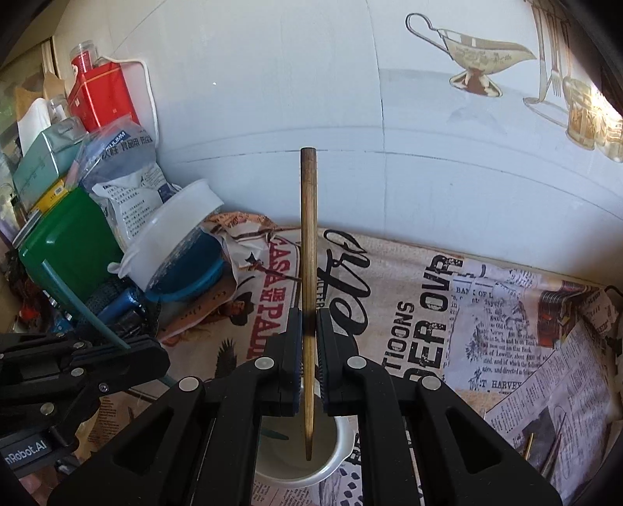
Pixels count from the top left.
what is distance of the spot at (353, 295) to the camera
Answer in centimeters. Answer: The z-distance from the camera to the spot at (353, 295) is 31.7 centimeters.
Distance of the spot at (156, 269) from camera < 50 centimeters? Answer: Yes.
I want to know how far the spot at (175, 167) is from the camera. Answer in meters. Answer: The range from the camera to the spot at (175, 167) is 0.382 meters.
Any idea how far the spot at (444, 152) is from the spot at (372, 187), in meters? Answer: From the spot at (444, 152) to the spot at (372, 187) it is 0.099 meters.
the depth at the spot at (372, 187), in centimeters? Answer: The distance between the lens and the spot at (372, 187) is 27.3 centimeters.
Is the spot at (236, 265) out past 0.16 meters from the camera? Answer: Yes.
